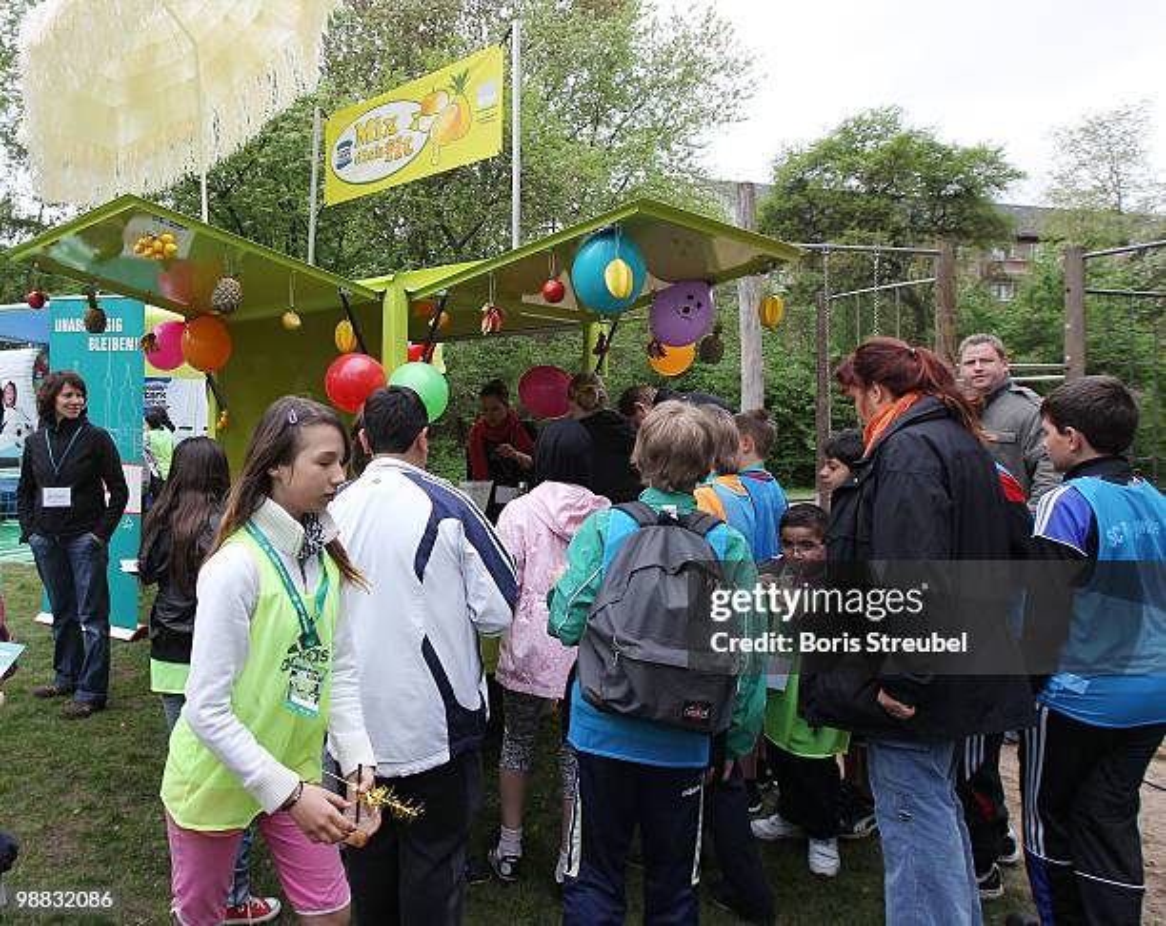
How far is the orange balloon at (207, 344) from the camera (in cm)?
523.0
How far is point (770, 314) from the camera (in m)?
4.559
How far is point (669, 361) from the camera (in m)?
5.641
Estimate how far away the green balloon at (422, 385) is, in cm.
390.0
